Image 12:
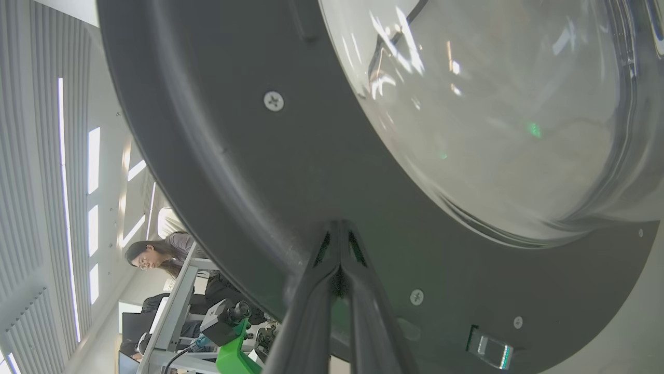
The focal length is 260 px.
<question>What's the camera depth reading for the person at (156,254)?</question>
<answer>Around 1.49 metres.</answer>
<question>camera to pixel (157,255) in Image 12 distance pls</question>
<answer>Around 1.49 metres.</answer>
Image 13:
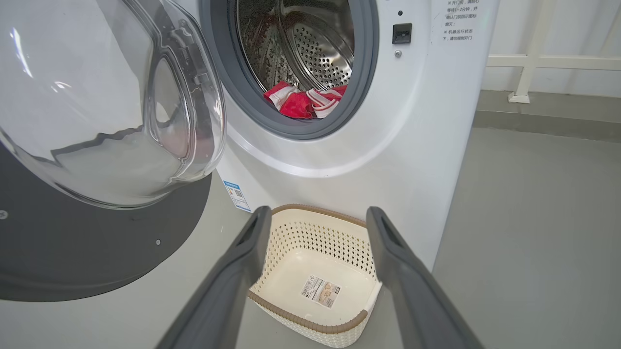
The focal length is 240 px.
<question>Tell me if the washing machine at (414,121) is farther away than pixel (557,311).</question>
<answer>No.</answer>
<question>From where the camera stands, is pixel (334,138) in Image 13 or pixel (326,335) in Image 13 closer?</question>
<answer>Pixel (326,335) in Image 13.</answer>
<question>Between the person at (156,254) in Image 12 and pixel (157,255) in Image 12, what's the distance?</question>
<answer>Around 0.01 metres.</answer>
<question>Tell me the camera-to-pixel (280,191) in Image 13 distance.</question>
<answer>Around 0.59 metres.</answer>
